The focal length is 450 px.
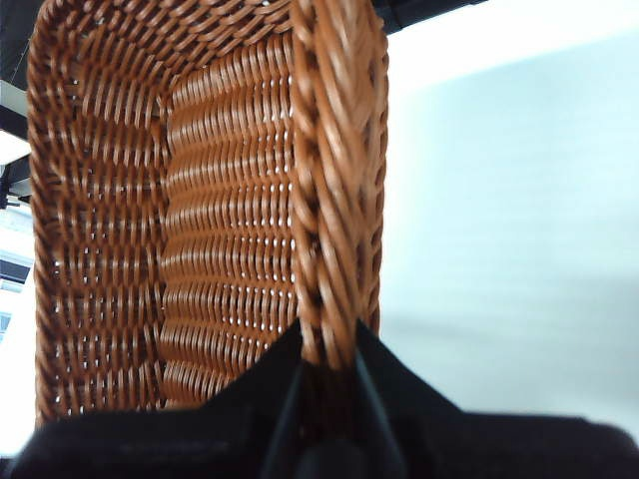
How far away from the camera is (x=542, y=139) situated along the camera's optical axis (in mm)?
326

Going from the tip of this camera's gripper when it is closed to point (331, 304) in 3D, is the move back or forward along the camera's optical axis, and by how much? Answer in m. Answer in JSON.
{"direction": "back", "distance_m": 0.020}

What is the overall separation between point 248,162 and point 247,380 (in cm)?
14.0

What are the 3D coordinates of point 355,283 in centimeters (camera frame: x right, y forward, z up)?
(0.7, 10.8, -1.1)

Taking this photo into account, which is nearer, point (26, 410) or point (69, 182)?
point (69, 182)

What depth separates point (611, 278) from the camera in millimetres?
269

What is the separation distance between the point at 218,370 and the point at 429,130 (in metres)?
0.279

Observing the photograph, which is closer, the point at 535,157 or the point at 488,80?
the point at 535,157

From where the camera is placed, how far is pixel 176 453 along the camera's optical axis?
0.053m

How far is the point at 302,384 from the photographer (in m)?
0.099

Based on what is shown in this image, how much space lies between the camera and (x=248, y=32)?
0.210m

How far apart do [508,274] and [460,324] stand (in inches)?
1.88

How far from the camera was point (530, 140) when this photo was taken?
0.332 meters

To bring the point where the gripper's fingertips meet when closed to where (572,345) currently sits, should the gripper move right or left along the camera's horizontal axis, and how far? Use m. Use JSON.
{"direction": "right", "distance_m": 0.145}

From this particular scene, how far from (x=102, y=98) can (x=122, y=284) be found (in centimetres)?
9.9

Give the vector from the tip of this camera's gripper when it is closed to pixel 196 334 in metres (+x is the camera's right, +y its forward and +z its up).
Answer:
(-0.067, 0.105, -0.019)

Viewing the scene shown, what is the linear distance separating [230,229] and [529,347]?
201mm

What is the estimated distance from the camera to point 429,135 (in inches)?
15.49

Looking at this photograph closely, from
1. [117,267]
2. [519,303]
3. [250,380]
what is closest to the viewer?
[250,380]

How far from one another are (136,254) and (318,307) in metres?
0.174

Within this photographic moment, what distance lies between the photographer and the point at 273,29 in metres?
0.206

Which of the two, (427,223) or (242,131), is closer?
(242,131)

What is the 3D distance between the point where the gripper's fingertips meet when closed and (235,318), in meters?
0.098

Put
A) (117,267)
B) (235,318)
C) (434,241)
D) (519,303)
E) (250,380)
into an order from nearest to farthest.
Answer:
1. (250,380)
2. (235,318)
3. (117,267)
4. (519,303)
5. (434,241)

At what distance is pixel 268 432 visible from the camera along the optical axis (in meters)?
0.071

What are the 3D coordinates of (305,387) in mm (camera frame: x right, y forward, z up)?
(-5, 102, -34)

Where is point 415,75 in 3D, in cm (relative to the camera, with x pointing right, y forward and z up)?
(8.4, 42.9, 15.5)
